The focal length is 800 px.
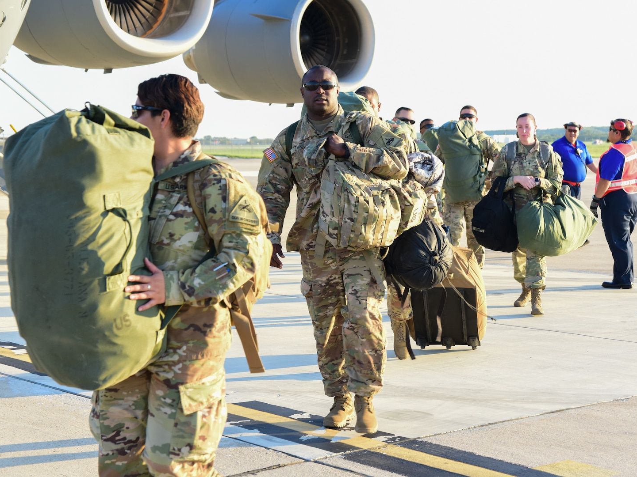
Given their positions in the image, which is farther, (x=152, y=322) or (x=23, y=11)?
(x=23, y=11)

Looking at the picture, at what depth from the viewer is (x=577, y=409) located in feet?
14.5

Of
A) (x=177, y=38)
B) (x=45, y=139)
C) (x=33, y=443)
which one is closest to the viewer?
(x=45, y=139)

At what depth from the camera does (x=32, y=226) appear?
2.36 meters

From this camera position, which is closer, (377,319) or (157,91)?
(157,91)

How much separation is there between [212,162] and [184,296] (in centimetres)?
47

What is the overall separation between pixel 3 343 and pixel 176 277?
405cm

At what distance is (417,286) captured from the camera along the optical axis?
176 inches

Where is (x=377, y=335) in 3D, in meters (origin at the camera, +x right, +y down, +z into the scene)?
(0.30, 0.50, 4.07)

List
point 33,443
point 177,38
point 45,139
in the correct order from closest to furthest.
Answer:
point 45,139 → point 33,443 → point 177,38

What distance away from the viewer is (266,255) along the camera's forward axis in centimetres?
281

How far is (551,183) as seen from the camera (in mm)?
7323

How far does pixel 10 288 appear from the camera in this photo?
252 centimetres

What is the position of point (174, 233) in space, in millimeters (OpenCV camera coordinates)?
(-478, -15, 2637)

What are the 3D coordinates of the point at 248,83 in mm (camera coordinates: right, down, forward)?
(-663, -1476, 7593)

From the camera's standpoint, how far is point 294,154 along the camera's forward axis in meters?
4.30

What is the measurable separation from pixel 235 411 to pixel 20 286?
2216 millimetres

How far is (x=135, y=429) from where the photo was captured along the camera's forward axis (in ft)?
8.65

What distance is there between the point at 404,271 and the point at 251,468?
1.44 meters

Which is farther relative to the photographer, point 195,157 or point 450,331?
point 450,331

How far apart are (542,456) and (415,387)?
1.32 m

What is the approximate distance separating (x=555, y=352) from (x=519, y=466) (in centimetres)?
241

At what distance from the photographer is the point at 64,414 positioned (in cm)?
434
